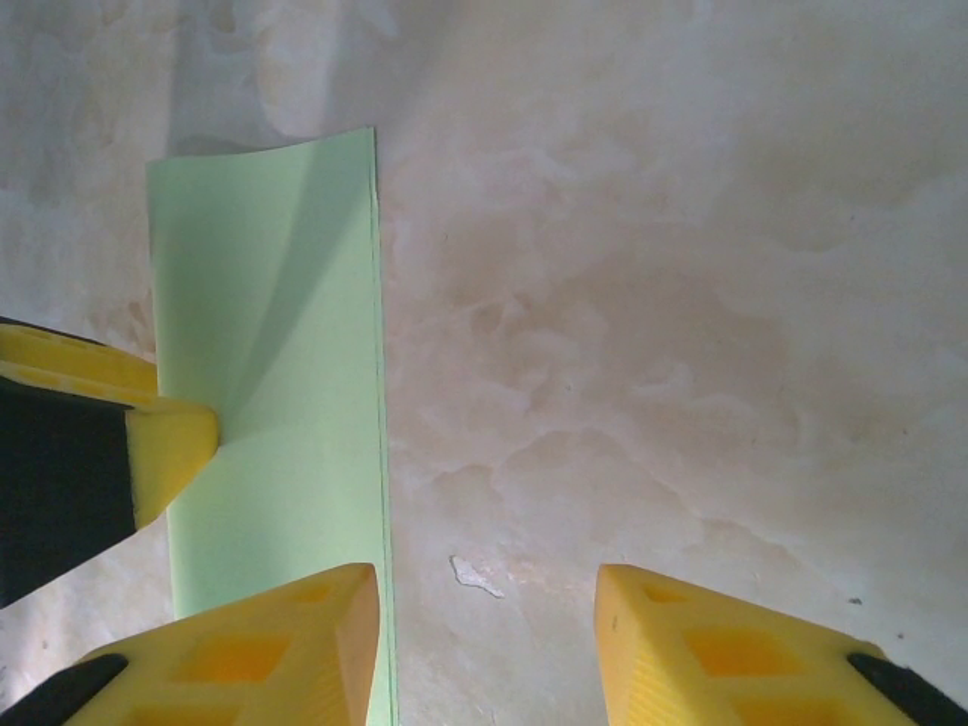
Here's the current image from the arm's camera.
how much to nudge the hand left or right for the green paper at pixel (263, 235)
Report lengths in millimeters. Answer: Left 70 mm
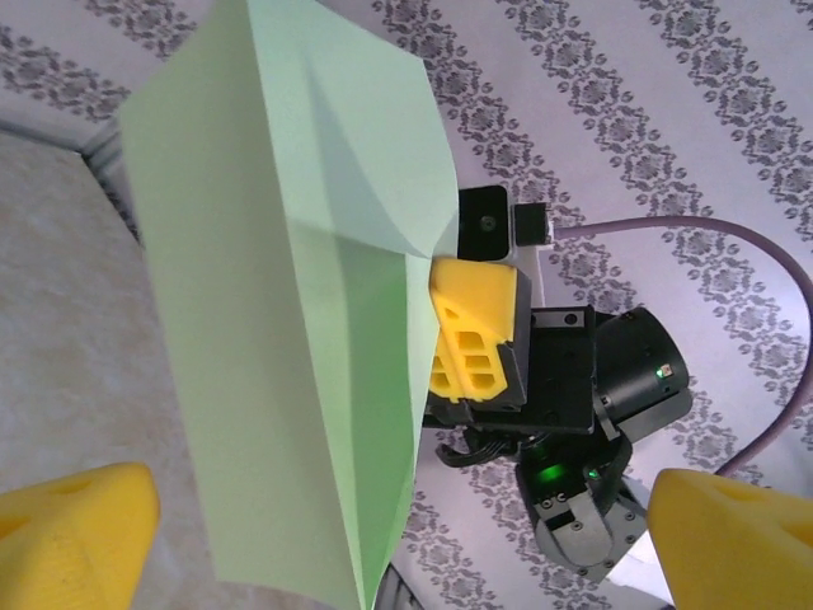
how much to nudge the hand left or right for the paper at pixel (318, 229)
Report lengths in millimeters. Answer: Left 23 mm
